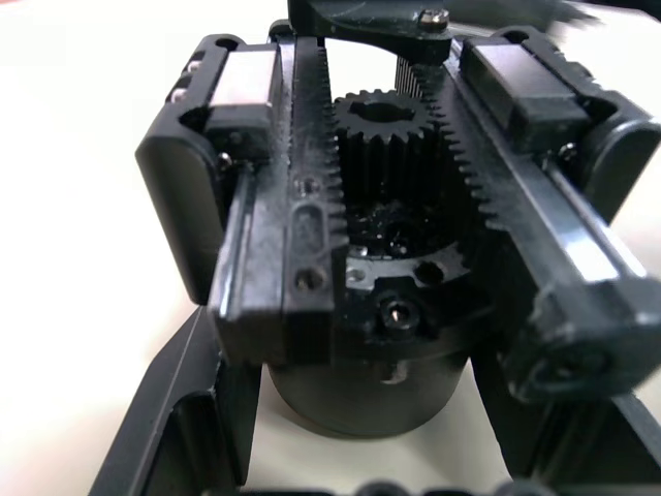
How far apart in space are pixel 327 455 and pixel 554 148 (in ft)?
0.228

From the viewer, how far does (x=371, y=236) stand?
63 mm

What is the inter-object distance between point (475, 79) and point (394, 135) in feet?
0.050

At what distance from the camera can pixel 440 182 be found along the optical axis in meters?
0.058

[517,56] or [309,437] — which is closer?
[517,56]

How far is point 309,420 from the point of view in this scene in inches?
3.39

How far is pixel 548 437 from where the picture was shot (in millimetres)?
62

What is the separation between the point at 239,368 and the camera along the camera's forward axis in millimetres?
69

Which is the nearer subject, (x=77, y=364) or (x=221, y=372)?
(x=221, y=372)

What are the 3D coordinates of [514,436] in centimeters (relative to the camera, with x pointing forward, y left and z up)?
(6.9, -3.2, -3.3)

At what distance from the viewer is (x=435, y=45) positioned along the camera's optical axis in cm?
6.7

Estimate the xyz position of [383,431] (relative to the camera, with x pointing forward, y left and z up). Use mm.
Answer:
(81, -11, -38)

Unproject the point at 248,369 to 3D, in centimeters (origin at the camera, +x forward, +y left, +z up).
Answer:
(7.4, 1.5, -2.3)

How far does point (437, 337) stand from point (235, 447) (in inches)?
1.48

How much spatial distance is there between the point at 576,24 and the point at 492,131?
17.22 inches

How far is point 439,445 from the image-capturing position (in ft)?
0.273

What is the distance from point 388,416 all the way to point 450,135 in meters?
0.052

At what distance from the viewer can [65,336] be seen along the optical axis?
3.91 inches

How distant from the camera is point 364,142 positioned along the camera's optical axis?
0.201 feet

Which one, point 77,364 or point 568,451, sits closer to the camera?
point 568,451

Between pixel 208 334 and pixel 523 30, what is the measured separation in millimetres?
74
